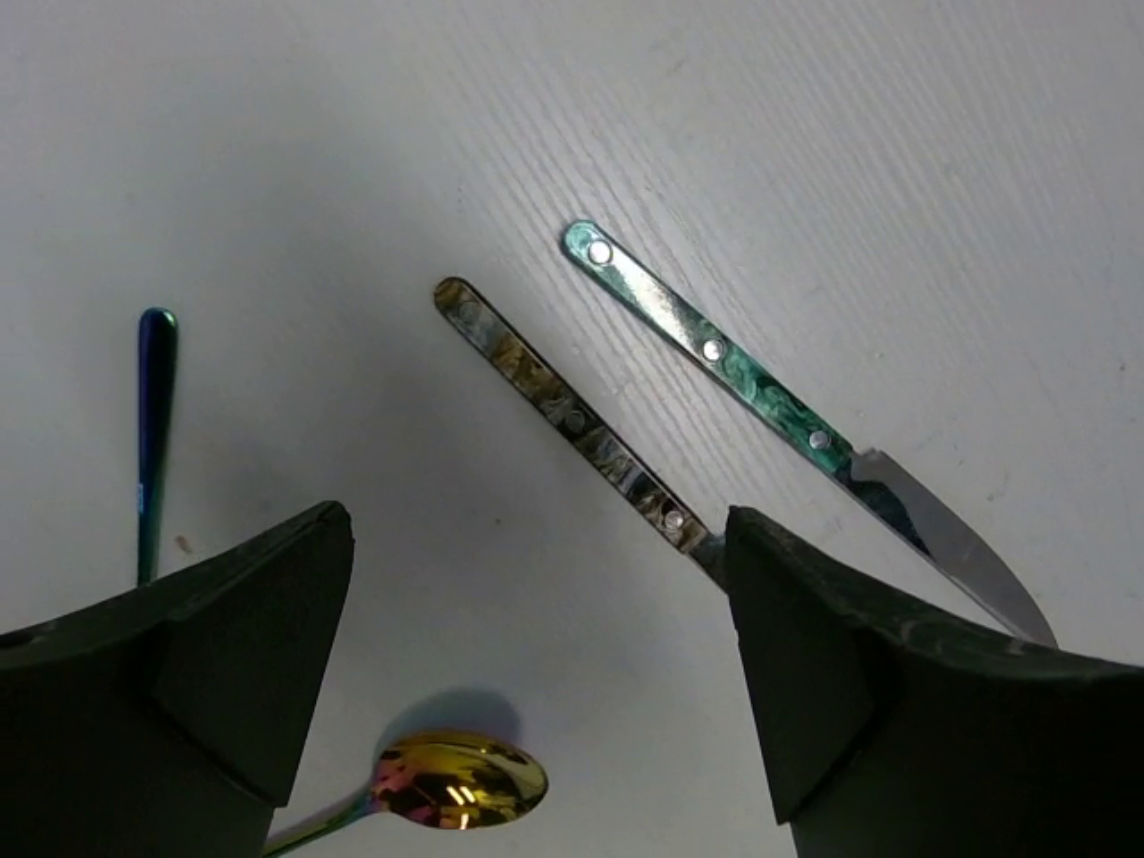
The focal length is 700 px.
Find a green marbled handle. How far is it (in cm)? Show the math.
Pixel: (590, 245)
Edges: (567, 229), (847, 466)
Span in the image = sqrt((847 - 567)**2 + (466 - 229)**2) = 367 px
True span ~ 11.9 cm
Depth = focal length * true span / span in the image = 700 * 11.9 / 367 = 22.7 cm
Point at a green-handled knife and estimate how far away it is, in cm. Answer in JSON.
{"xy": [880, 483], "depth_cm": 23.5}
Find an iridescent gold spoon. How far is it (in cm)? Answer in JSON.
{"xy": [442, 778], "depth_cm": 22.1}
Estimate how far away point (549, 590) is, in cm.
23.6
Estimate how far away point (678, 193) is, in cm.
21.3
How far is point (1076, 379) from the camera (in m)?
0.233
